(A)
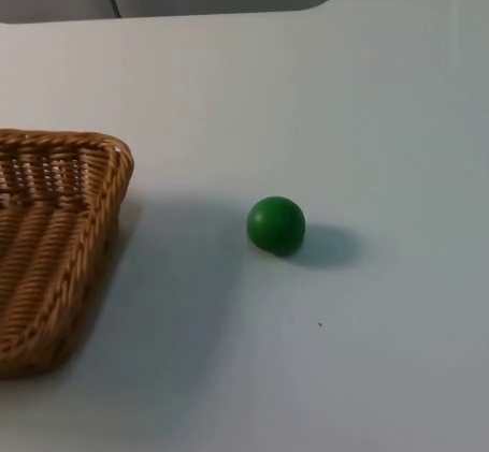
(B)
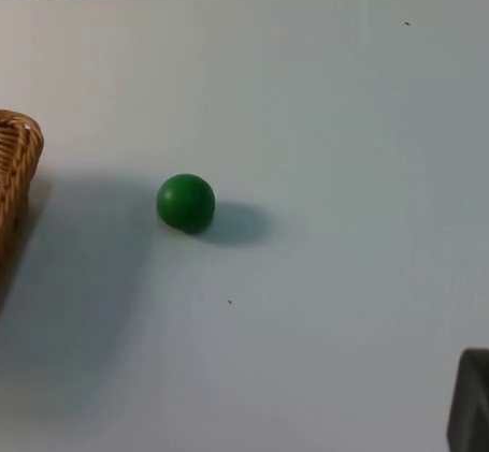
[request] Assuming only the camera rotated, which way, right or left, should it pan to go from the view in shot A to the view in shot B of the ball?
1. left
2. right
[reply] 2
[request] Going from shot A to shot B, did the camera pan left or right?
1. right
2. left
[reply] 1
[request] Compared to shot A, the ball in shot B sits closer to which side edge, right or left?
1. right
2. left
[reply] 2
